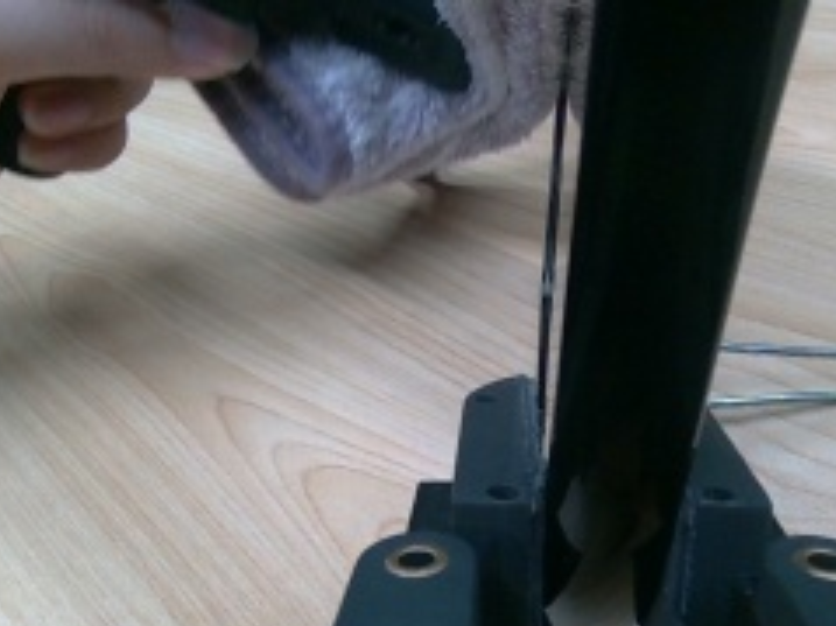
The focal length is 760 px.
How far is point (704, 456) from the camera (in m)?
0.086
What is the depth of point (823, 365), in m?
0.194
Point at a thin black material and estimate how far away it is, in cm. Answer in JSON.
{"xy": [690, 61], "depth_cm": 5.1}
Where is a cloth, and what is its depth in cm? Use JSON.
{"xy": [341, 127], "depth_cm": 19.3}
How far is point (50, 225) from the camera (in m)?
0.324
